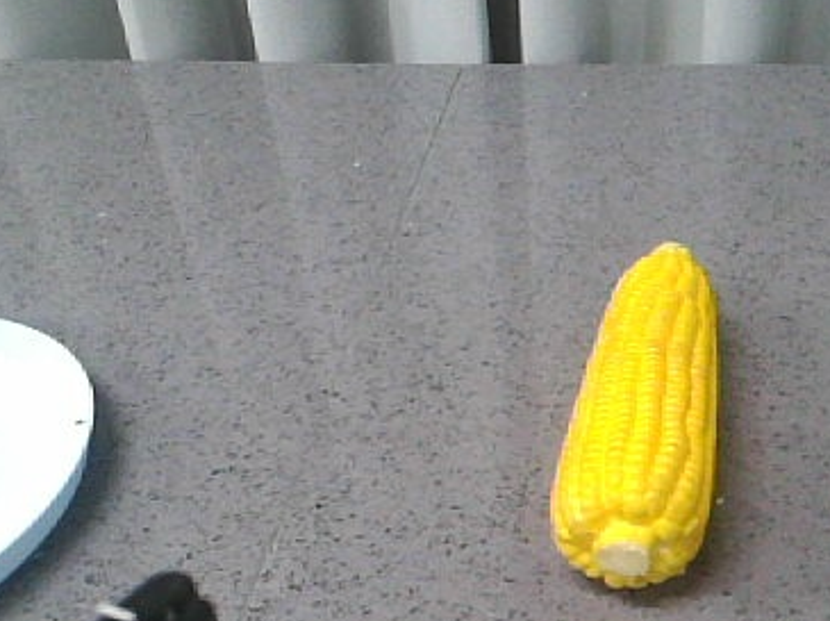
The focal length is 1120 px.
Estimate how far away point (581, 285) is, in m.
0.510
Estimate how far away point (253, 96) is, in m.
0.695
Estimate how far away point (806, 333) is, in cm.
47.2
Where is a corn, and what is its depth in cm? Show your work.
Position in the image: (635, 467)
Edge pixels: (577, 401), (715, 429)
Apparent size = √((715 - 577)² + (429 - 401)²) = 141 px
True size ≈ 4.7 cm
Depth = focal length × true size / apparent size = 1120 × 4.7 / 141 = 37.3 cm
